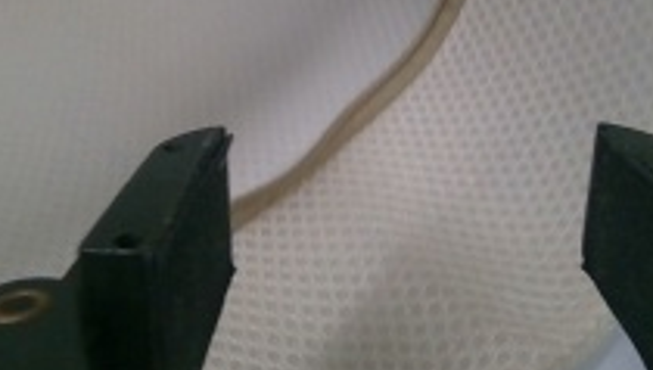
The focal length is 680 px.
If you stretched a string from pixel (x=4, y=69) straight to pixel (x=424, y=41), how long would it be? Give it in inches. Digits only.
4.9

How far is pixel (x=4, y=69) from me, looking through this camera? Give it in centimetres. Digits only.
20.0

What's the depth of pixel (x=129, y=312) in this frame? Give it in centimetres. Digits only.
6.9

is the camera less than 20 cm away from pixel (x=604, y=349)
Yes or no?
yes

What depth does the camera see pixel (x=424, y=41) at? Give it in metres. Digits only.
0.193

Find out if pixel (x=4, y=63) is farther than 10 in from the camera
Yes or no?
no

